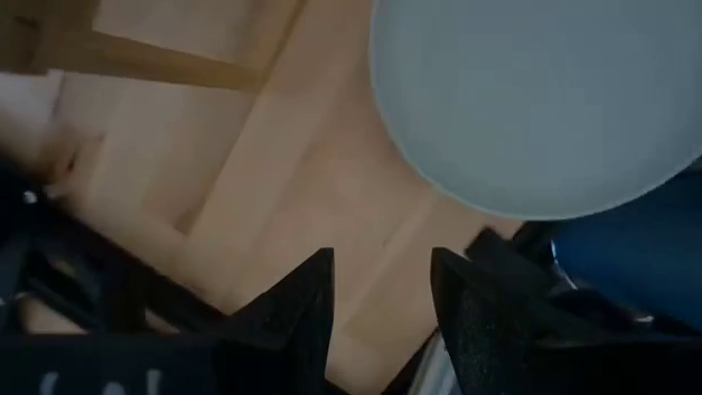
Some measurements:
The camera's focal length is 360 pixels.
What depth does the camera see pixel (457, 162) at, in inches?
9.5
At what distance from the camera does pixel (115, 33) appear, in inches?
10.2
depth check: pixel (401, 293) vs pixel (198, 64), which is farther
pixel (401, 293)
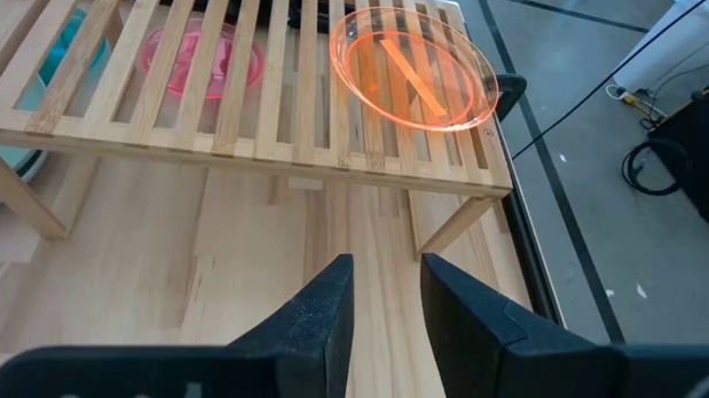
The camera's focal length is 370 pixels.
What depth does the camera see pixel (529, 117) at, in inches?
79.5
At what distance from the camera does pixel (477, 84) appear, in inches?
13.2
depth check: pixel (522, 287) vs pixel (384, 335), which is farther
pixel (522, 287)
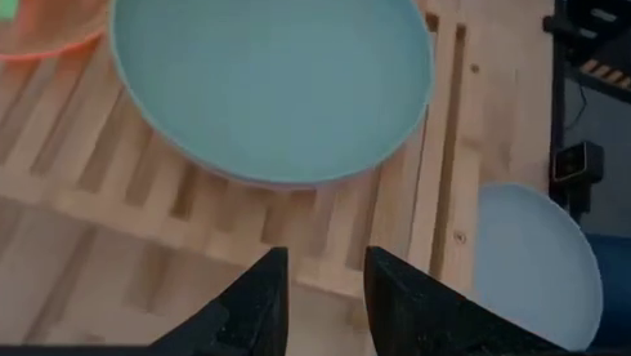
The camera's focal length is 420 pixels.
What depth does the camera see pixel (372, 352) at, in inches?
15.8
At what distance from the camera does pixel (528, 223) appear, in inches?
19.6
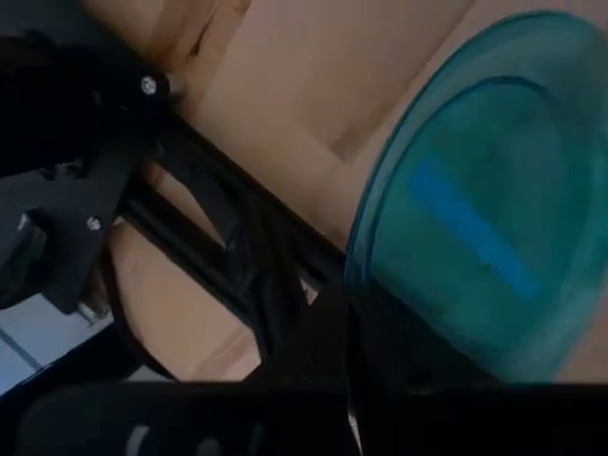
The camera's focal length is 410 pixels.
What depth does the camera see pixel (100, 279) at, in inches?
12.6
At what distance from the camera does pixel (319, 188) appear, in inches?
9.2
